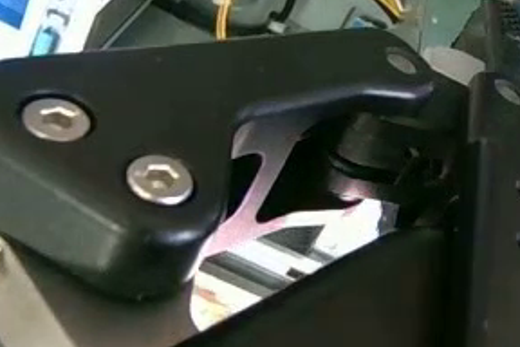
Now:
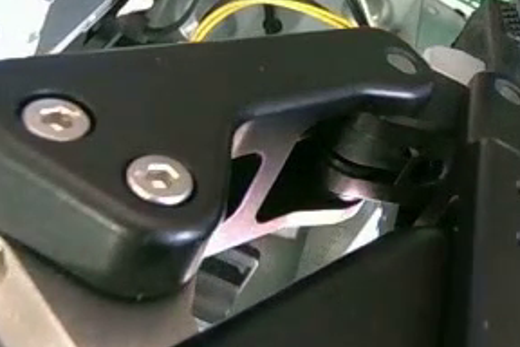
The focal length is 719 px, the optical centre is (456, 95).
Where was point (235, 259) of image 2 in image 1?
hidden
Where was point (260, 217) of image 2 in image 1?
on the gripper
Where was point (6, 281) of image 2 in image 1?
on the gripper
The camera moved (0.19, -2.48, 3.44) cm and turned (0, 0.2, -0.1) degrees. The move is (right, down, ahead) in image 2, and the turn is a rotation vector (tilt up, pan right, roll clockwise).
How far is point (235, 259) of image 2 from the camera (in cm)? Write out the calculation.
Same point in image 1: hidden, so can't triangulate
Depth ≈ 24.0 cm
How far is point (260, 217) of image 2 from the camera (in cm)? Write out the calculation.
Same point in image 1: it moves with the camera, so can't triangulate
Depth ≈ 10.5 cm
